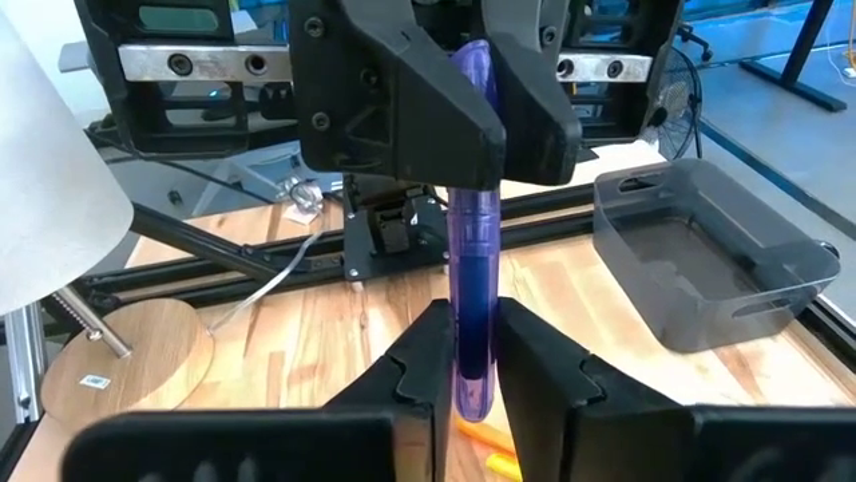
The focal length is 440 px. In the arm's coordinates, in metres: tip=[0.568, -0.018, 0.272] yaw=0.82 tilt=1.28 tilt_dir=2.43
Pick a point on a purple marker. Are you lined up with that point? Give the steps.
Purple marker: at (471, 229)
Where the gripper would land, going straight down: (477, 315)
Gap right in the image ≈ 0.001 m
Gap up in the image ≈ -0.001 m
Image right, in the arm's axes = (cos(yaw), sin(yaw)) = (cos(0.82), sin(0.82)) = (0.682, 0.731)
Image up, in the arm's axes = (-sin(yaw), cos(yaw)) = (-0.731, 0.682)
Move = gap right * image right + gap up * image up = 0.001 * (0.682, 0.731) + (-0.001) * (-0.731, 0.682) = (0.001, 0.000) m
Target = tip + move = (0.568, -0.018) + (0.001, 0.000) = (0.569, -0.018) m
Distance to move = sqrt(0.001^2 + 0.000^2) = 0.001 m
Lined up (within 0.02 m)? 0.001 < 0.02, so yes
